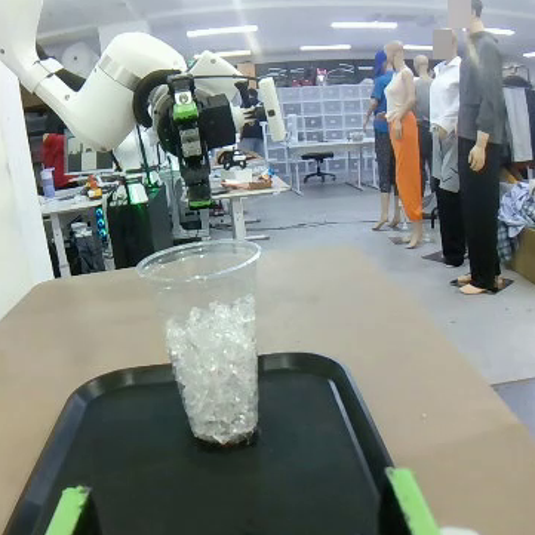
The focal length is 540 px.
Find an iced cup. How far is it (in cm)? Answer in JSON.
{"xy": [202, 282], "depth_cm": 34.7}
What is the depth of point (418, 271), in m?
3.388
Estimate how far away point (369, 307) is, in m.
0.620
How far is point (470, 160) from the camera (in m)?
2.582
